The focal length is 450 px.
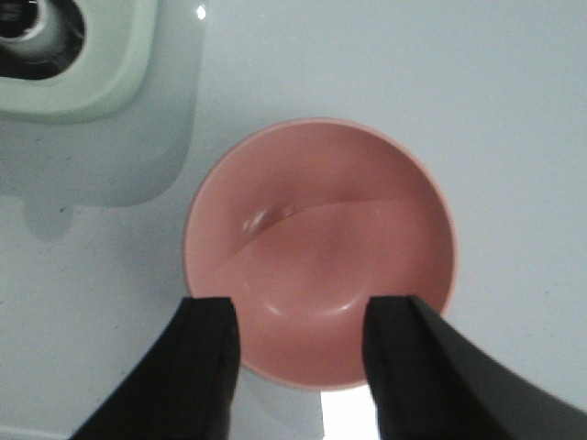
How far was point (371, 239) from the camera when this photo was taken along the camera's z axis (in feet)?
0.889

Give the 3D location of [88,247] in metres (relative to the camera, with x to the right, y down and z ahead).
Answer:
(-0.125, 0.024, 0.281)

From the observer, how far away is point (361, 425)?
27.0 centimetres

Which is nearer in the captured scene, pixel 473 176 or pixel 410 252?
pixel 410 252

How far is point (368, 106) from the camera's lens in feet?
0.957

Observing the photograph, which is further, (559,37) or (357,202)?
(559,37)

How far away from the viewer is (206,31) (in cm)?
29.8

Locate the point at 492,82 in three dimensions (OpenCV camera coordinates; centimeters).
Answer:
(13.0, -8.2, 29.4)

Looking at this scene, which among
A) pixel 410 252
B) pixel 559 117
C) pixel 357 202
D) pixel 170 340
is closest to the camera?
pixel 170 340

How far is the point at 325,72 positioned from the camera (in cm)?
29.5

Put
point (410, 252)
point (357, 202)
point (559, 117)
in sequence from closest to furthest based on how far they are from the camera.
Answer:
point (410, 252) < point (357, 202) < point (559, 117)

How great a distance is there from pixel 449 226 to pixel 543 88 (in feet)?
0.440

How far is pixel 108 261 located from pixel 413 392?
241 mm

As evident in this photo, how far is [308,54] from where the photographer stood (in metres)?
0.296

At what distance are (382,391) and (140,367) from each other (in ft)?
0.152

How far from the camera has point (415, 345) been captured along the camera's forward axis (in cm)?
9.1

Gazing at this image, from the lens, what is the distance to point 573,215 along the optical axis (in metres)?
0.283

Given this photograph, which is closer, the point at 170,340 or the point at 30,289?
the point at 170,340

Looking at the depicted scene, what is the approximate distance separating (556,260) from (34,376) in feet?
1.059

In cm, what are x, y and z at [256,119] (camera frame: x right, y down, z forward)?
(-2.2, -5.8, 29.1)

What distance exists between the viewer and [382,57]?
29.6 centimetres

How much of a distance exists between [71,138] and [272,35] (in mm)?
146

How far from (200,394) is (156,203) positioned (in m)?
0.222
